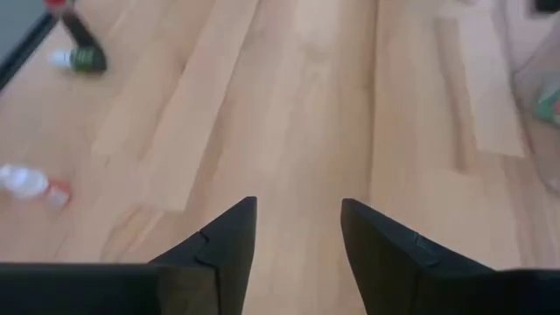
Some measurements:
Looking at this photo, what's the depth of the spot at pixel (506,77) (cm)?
Close to 28.2 centimetres.

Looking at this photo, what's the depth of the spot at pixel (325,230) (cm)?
Close to 20.7 centimetres.

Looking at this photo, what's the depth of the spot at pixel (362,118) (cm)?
Close to 25.3 centimetres.

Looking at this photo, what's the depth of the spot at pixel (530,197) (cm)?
Close to 22.4 centimetres.

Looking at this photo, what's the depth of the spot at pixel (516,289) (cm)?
Close to 3.7 centimetres.

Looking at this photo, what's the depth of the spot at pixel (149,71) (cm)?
Close to 26.9 centimetres.

